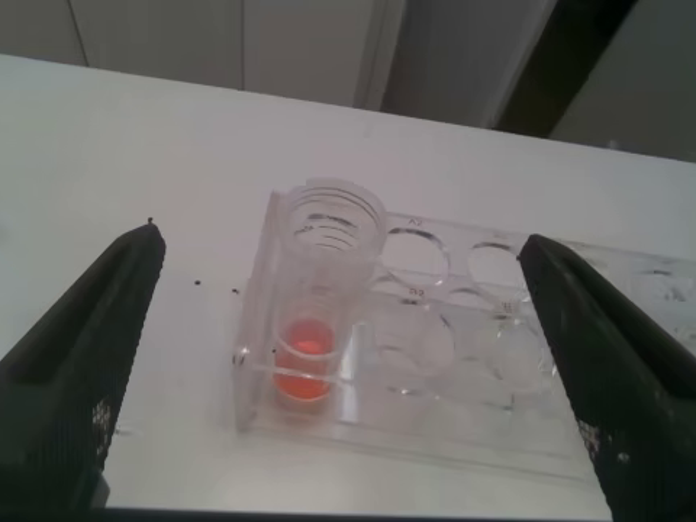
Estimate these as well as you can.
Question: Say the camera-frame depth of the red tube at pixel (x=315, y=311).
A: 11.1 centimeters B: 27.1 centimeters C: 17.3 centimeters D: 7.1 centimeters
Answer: C: 17.3 centimeters

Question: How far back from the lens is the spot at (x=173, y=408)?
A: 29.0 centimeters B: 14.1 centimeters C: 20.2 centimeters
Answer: C: 20.2 centimeters

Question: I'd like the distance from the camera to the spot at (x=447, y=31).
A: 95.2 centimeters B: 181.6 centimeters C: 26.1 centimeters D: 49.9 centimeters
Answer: A: 95.2 centimeters

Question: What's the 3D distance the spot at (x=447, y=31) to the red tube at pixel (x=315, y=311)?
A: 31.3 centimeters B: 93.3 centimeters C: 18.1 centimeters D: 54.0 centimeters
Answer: B: 93.3 centimeters

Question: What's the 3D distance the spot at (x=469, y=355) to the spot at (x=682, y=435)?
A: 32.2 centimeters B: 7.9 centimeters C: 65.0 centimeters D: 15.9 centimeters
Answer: D: 15.9 centimeters

